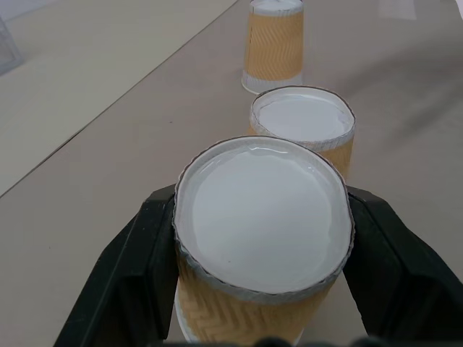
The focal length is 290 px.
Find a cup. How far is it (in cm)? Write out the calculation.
Position in the image: (264, 224)
Edge pixels: (177, 242), (353, 236)
Apparent size = √((353 - 177)² + (242 - 236)²) = 176 px
Actual size ≈ 4.5 cm
Distance from the camera = focal length × actual size / apparent size = 290 × 4.5 / 176 = 7.4 cm
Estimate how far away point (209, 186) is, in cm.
8.6
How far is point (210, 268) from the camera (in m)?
0.068
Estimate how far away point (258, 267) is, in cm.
7.0
